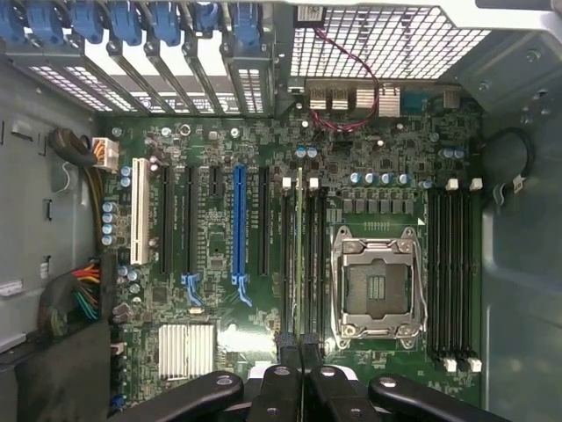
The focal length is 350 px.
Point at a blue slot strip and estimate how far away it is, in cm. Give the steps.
Pixel: (44, 21)
Edges: (29, 26), (60, 20)
Size in pixels = √((60 − 29)² + (26 − 20)²) = 32 px
Physical size ≈ 1.5 cm
Distance from the camera = focal length × physical size ÷ size in pixels = 350 × 1.5 ÷ 32 = 16.4 cm
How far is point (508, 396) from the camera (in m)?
0.264
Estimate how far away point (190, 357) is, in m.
0.282
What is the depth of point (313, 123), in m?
0.297
